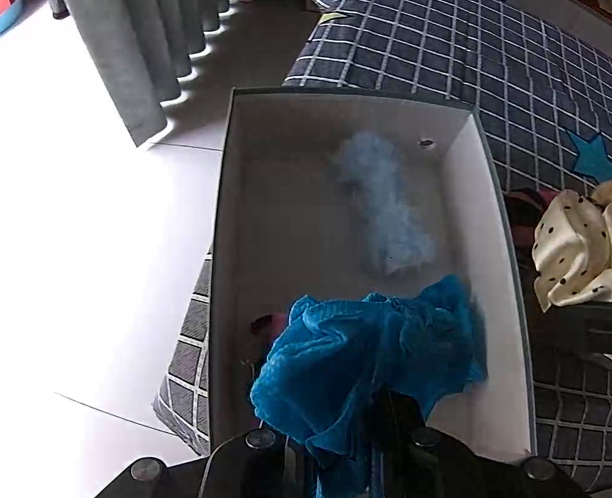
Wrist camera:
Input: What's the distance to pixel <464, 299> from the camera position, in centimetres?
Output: ~28.4 cm
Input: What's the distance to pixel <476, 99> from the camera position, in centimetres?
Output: ~41.8 cm
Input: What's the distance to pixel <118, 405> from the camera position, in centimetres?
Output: ~76.8 cm
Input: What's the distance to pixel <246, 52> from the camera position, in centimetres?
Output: ~116.5 cm
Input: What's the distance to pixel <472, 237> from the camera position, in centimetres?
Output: ~29.6 cm
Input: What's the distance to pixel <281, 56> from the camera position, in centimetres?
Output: ~116.2 cm
